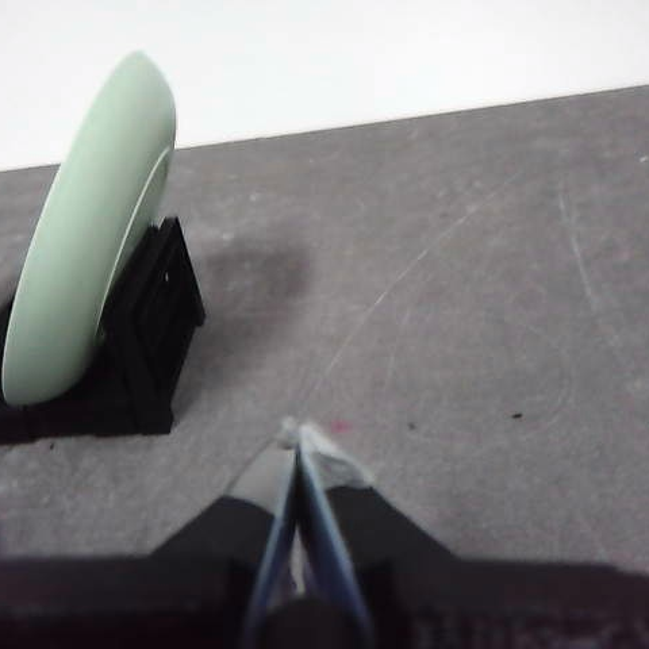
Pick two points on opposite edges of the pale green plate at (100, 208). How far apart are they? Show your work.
Physical size ≈ 17.3 cm
Edge pixels: (12, 403), (160, 73)
Size in pixels = sqrt((160 - 12)^2 + (403 - 73)^2) = 362 px
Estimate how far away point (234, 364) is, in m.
0.38
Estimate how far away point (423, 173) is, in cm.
58.7
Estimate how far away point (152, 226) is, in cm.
35.6
